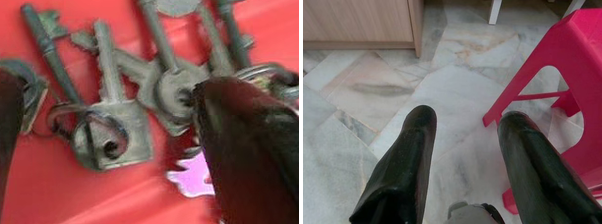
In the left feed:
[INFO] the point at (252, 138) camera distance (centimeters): 7
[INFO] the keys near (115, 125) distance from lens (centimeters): 13
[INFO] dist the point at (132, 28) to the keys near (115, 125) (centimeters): 4
